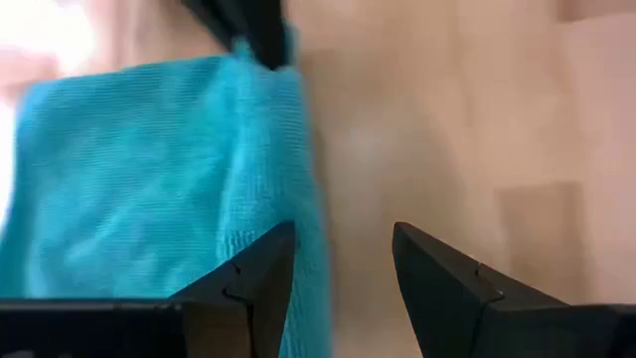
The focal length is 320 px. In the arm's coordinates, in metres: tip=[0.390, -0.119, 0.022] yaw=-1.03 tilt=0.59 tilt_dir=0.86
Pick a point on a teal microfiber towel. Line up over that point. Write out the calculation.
Teal microfiber towel: at (184, 164)
Going straight down, the gripper lands at: (358, 240)
Error right in the picture: about -0.081 m
Error up in the picture: about 0.036 m
Picture right, in the arm's axes = (cos(yaw), sin(yaw)) = (cos(-1.03), sin(-1.03)) = (0.515, -0.857)
Picture up, in the arm's axes = (-sin(yaw), cos(yaw)) = (0.857, 0.515)
Move = error right * picture right + error up * picture up = -0.081 * (0.515, -0.857) + 0.036 * (0.857, 0.515) = (-0.011, 0.088) m
New position = tip + move = (0.390, -0.119) + (-0.011, 0.088) = (0.379, -0.031) m
Distance to move = sqrt((-0.011)^2 + 0.088^2) = 0.089 m
Lined up already (within 0.02 m)? 0.089 >= 0.02, so no
